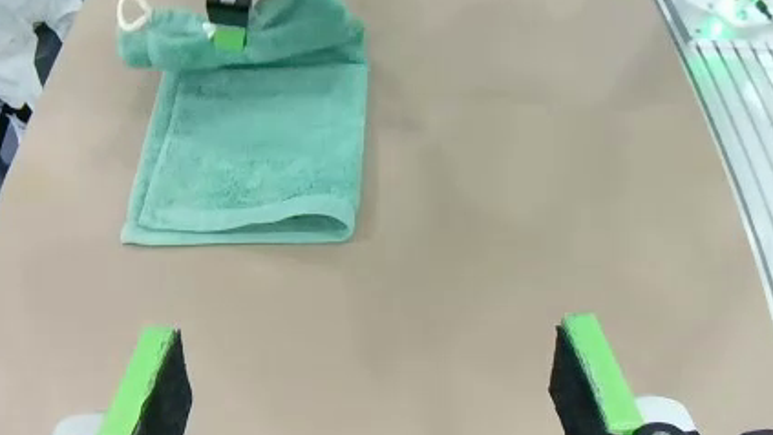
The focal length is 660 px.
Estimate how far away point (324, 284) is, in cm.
44.3
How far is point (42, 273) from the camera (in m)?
0.450
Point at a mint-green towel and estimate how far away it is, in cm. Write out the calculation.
Location: (251, 158)
Endpoints: (154, 108), (365, 106)
Apparent span = sqrt((365 - 154)^2 + (108 - 106)^2) = 211 px
Real span ≈ 17.9 cm
Distance = focal length * real span / apparent span = 660 * 17.9 / 211 = 56.0 cm
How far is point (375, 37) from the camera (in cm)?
59.8
